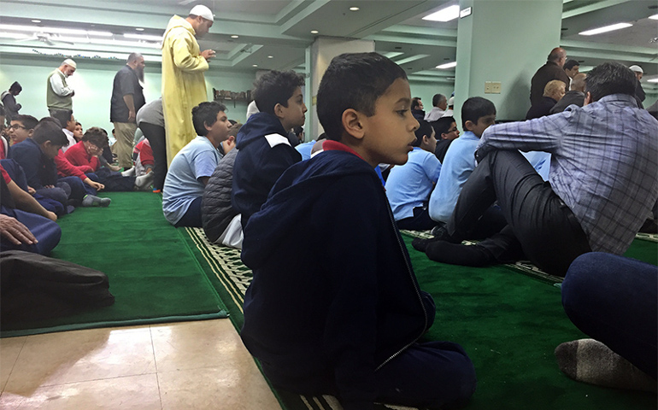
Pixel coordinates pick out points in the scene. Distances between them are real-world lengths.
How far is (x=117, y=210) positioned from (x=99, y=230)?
97cm

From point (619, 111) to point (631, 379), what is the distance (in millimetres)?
1086

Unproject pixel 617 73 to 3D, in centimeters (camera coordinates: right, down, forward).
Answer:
(112, -51, 182)

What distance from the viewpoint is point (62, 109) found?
22.5 feet

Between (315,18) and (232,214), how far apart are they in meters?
5.90

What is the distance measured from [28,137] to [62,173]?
64 cm

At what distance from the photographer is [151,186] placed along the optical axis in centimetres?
587

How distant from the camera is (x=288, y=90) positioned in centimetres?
218

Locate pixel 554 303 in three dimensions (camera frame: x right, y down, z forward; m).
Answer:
(0.86, 0.38, 1.79)

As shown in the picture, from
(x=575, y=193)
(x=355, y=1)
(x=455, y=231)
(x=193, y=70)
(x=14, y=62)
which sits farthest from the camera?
(x=14, y=62)

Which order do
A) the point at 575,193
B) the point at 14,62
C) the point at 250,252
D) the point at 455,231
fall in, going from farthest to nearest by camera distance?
the point at 14,62 > the point at 455,231 > the point at 575,193 > the point at 250,252

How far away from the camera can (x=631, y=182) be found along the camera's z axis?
175cm

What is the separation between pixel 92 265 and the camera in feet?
7.33

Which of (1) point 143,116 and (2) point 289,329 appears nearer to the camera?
(2) point 289,329

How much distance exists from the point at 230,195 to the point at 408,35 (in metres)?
8.03

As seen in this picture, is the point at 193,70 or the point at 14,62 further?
the point at 14,62

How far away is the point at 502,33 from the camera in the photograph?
5098 mm

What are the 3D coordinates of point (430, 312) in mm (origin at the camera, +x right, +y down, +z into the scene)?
(250, 264, 1156)

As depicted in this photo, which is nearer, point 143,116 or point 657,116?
point 657,116

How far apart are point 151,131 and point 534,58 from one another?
421 cm

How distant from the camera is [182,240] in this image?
2.87m

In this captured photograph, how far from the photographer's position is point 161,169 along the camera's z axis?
4840mm

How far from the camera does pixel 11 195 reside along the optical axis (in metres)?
2.27
